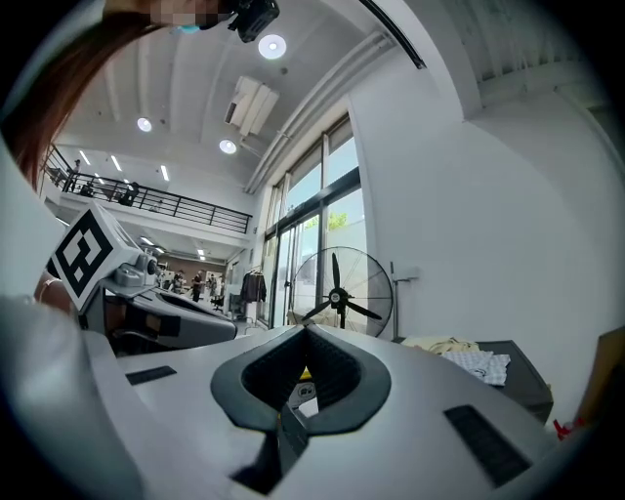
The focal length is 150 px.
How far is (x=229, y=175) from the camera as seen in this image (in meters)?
4.643

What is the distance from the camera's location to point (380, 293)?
944mm

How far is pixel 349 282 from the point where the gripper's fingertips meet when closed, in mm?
1048

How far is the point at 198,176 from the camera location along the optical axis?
4.067m

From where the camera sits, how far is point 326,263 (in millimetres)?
2070

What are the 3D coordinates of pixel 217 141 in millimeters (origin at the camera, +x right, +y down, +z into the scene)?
(-3044, -3652, 3707)

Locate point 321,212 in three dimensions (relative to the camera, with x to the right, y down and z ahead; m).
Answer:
(0.201, -0.650, 2.387)

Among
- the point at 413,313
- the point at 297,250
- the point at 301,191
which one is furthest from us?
the point at 301,191

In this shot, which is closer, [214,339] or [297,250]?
[214,339]

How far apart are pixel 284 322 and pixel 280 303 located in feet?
1.436

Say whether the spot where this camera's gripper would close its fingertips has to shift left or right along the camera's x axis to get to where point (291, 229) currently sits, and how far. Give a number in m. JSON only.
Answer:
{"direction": "left", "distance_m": 0.395}

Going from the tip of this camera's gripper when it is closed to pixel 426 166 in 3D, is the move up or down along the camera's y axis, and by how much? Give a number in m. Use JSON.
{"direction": "up", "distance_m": 0.738}

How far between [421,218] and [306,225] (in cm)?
209.5

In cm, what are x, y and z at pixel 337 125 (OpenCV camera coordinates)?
(61.5, -279.4, 264.4)

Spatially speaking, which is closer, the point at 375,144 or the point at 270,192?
the point at 375,144

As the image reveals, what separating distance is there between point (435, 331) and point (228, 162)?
21.860 ft

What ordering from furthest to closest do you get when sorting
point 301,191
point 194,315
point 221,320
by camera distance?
point 301,191 → point 221,320 → point 194,315

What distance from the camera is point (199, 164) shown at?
4.005 meters

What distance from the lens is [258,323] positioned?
3525mm

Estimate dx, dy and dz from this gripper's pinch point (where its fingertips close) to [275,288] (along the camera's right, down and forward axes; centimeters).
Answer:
(-76.4, 79.4, 316.3)

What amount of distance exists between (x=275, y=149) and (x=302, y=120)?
124.7 cm

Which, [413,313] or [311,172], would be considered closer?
[413,313]

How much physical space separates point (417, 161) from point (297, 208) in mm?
2327

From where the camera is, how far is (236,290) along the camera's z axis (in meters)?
4.077

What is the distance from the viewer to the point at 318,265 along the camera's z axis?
217.8cm

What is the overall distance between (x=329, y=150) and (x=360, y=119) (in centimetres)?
115.9

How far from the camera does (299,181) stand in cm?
350.8
